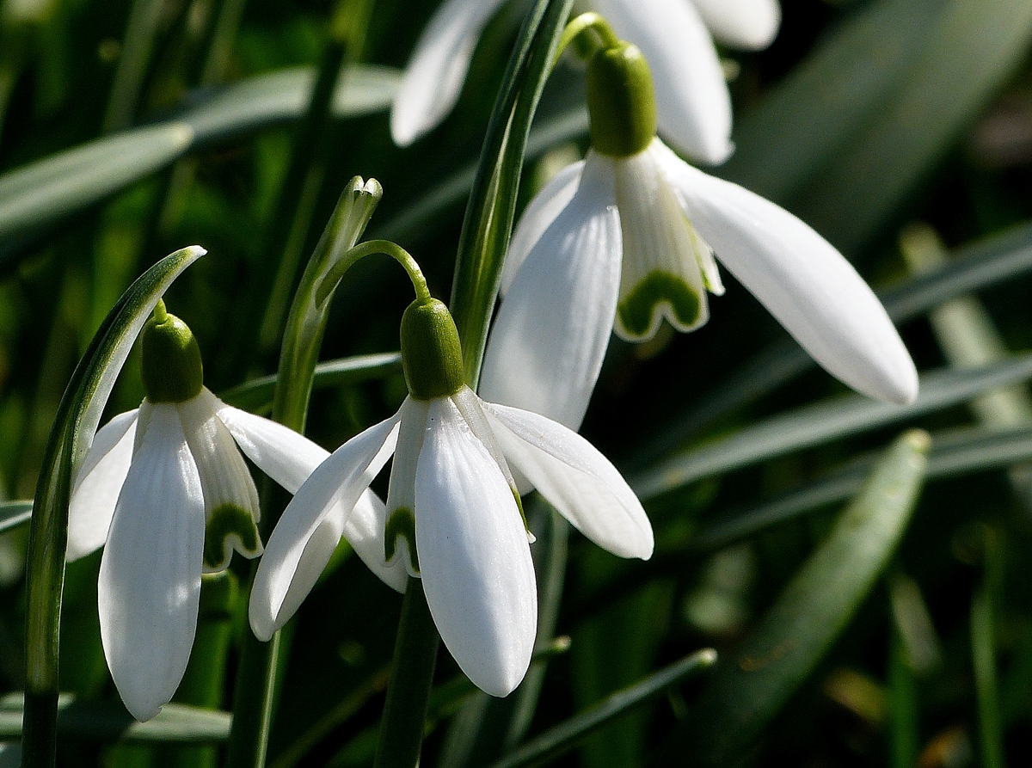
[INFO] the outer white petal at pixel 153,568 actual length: 2.1 centimeters
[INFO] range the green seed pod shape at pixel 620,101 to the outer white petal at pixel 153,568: 5.1 centimeters
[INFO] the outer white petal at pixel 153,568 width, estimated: 0.7 centimeters
